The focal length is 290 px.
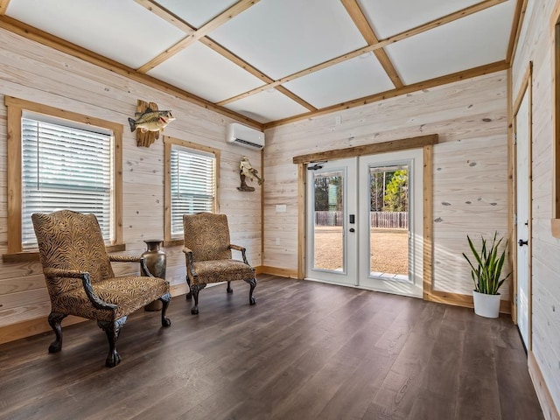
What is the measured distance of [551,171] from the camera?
4.86 ft

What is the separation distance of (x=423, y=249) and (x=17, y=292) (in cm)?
424

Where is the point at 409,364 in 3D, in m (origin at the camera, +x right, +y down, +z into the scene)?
(0.93, 1.10, 2.07)

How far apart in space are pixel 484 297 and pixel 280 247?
292cm

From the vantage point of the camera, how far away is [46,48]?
2688mm

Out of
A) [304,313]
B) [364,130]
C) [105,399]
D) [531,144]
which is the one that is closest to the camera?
[105,399]

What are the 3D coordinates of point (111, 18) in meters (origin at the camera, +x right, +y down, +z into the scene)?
(-1.41, -1.60, 2.42)

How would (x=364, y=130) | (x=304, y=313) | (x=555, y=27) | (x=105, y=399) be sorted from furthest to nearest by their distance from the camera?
1. (x=364, y=130)
2. (x=304, y=313)
3. (x=105, y=399)
4. (x=555, y=27)

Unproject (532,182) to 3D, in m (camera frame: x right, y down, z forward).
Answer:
(1.74, -0.19, 2.00)

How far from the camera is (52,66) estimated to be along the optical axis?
2730mm

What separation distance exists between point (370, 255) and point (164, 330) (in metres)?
2.80

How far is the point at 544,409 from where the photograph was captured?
5.10ft

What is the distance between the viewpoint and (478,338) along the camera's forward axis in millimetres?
2504

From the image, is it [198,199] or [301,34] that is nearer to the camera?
[301,34]

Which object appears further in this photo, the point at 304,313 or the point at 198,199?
the point at 198,199

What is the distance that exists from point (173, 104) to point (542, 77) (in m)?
3.66

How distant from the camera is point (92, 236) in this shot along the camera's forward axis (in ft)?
8.83

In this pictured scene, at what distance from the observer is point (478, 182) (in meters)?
3.28

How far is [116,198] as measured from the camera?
3.19 m

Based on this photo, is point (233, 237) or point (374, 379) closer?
point (374, 379)

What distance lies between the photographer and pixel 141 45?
281cm

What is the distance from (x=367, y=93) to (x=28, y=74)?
3.70 meters

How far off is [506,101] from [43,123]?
471 cm
